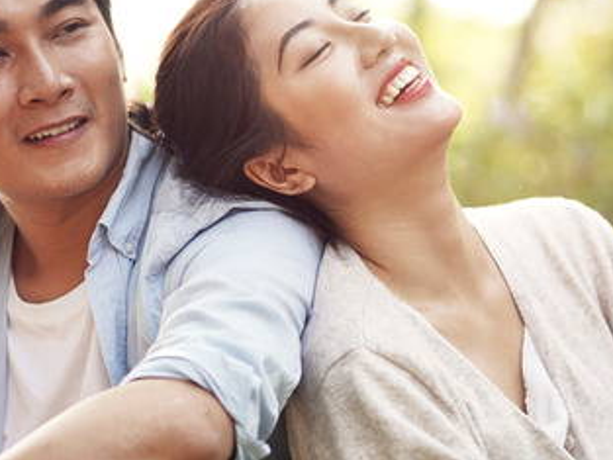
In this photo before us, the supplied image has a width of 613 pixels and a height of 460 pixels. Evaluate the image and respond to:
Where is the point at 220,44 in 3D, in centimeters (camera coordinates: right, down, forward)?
(-13, -27, 212)

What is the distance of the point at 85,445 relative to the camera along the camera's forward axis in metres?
1.67

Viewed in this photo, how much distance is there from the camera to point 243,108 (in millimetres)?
2101

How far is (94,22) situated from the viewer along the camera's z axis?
2318mm

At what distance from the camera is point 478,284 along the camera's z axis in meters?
2.09

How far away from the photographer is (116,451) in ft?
5.49

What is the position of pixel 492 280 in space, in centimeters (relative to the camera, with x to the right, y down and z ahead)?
(27, 7, 211)

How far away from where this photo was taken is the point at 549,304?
6.86 ft

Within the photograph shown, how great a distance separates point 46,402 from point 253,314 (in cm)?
59

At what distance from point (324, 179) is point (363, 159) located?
0.07 m

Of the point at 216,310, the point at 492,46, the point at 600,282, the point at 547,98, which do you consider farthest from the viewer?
the point at 492,46

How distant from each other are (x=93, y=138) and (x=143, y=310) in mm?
318

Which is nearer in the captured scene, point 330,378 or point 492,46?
point 330,378

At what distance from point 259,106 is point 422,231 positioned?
0.30 meters

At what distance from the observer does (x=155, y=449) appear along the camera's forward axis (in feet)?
5.53

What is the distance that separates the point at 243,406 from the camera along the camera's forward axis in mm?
1739

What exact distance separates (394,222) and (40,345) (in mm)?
642

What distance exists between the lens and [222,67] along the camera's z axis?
6.95ft

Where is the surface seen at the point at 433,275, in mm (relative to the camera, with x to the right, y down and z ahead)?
(182, 65, 2060)

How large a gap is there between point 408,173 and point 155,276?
394mm

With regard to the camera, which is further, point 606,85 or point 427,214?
point 606,85

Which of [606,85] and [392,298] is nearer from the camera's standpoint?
[392,298]

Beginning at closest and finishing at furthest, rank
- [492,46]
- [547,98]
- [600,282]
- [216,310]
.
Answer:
[216,310]
[600,282]
[547,98]
[492,46]
